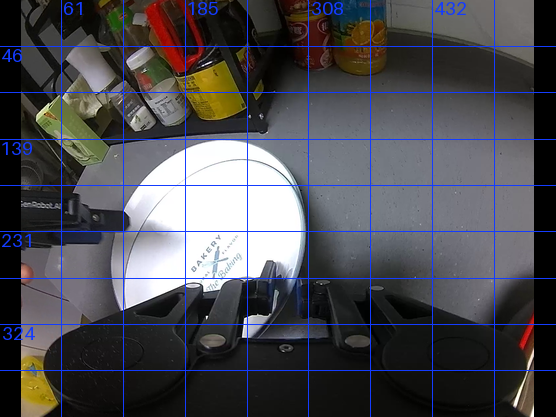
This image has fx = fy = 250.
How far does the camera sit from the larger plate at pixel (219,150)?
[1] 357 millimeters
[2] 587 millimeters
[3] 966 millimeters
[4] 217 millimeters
4
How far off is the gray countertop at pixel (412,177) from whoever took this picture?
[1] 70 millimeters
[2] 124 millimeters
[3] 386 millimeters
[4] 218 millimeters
4
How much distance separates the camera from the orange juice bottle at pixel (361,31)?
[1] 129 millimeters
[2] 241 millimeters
2
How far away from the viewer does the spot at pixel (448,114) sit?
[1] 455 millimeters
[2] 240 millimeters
2
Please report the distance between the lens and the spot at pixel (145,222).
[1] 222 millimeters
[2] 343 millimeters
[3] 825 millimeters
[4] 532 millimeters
1
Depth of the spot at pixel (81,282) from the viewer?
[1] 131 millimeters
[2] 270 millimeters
2
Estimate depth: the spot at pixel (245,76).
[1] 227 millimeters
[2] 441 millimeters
1
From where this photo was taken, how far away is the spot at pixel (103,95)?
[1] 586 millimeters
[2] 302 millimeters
2
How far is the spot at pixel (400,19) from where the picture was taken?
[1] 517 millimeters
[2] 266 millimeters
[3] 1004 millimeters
2
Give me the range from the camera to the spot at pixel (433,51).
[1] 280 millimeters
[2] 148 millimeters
1
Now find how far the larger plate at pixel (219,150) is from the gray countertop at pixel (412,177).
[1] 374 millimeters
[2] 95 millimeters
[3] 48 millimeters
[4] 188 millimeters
4
